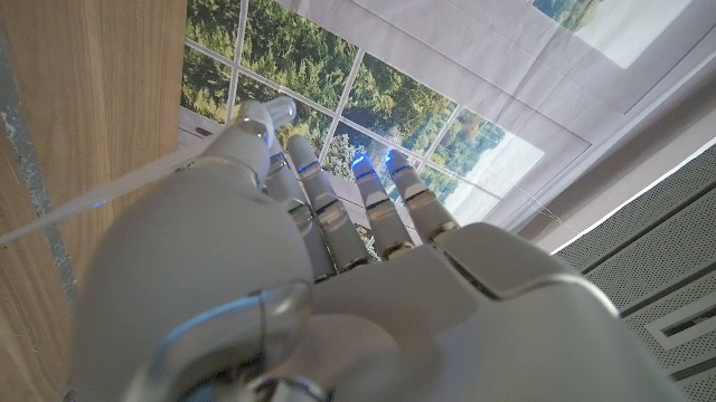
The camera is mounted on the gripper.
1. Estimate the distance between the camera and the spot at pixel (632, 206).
Roughly 39.1in
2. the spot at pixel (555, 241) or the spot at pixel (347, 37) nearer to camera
The spot at pixel (347, 37)
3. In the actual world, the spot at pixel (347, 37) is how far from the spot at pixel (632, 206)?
Roughly 50.7in
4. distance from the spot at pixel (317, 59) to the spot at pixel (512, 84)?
Roughly 13.0in
